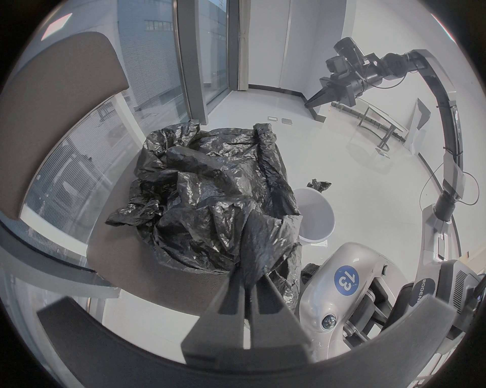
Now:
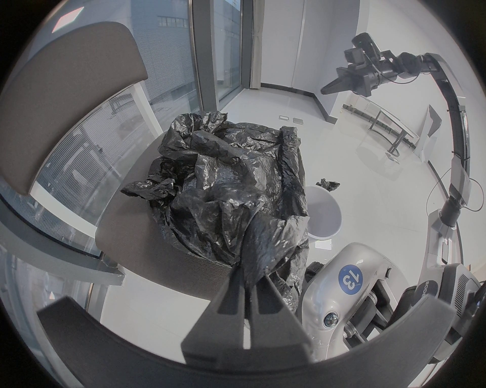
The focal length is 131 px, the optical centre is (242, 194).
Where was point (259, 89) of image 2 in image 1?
[247, 90]
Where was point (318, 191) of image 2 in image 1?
[308, 193]
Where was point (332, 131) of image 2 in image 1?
[321, 129]
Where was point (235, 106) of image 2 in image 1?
[223, 109]
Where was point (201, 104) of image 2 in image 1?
[188, 109]
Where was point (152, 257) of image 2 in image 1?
[145, 277]
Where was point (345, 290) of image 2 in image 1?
[342, 292]
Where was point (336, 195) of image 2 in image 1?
[327, 196]
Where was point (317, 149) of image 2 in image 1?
[306, 148]
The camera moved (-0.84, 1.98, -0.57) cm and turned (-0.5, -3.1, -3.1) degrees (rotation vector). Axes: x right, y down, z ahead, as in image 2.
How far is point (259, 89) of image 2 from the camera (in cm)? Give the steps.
Match in image 1: (247, 90)
Lens distortion: too large to triangulate
Depth ≈ 204.7 cm
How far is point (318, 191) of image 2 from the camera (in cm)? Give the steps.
Match in image 1: (308, 193)
Lens distortion: too large to triangulate
Depth ≈ 50.5 cm
